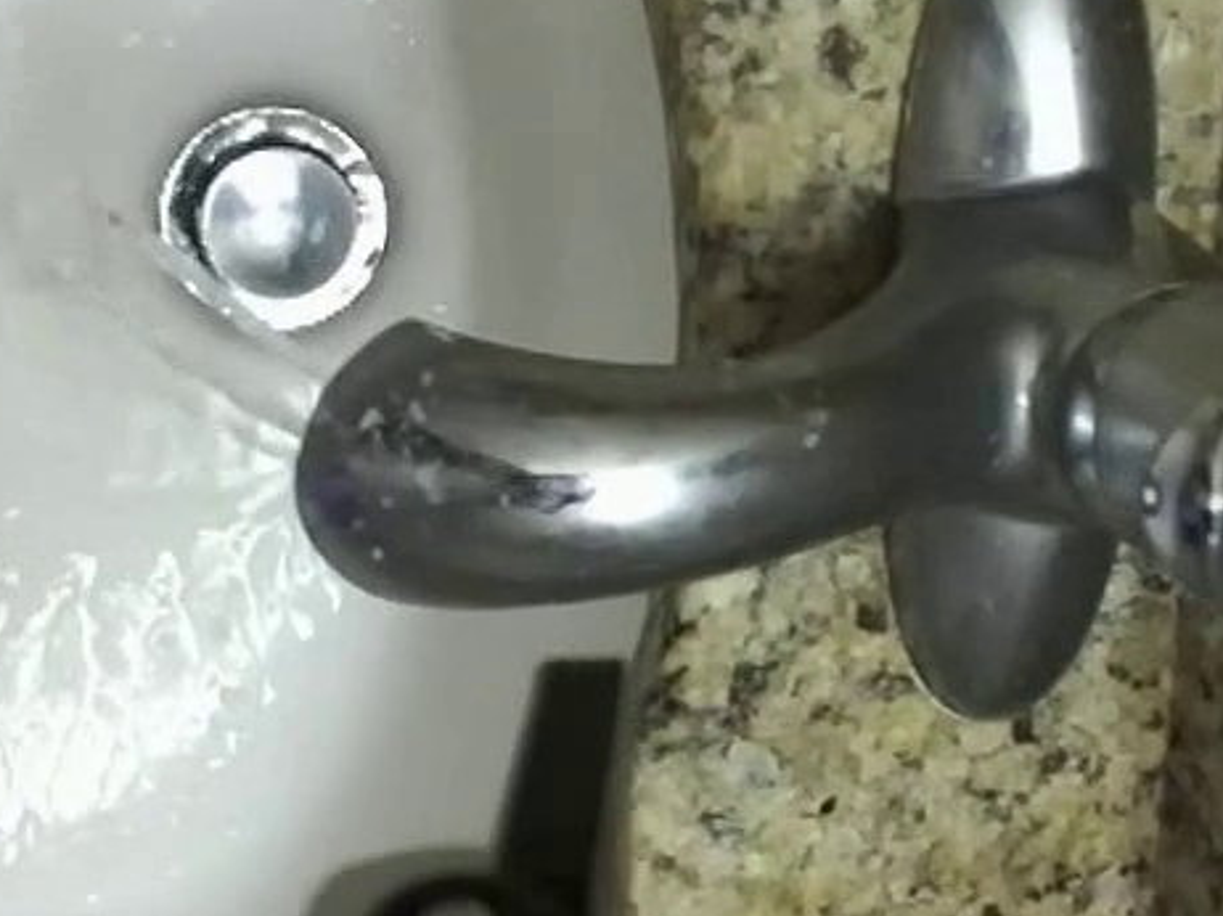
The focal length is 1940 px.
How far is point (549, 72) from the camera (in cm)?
45.5
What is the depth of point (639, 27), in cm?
34.6
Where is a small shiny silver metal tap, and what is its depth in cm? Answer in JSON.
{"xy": [1060, 409], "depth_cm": 30.5}
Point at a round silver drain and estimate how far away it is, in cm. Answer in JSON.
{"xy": [271, 191], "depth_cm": 46.0}
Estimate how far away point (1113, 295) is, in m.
0.313
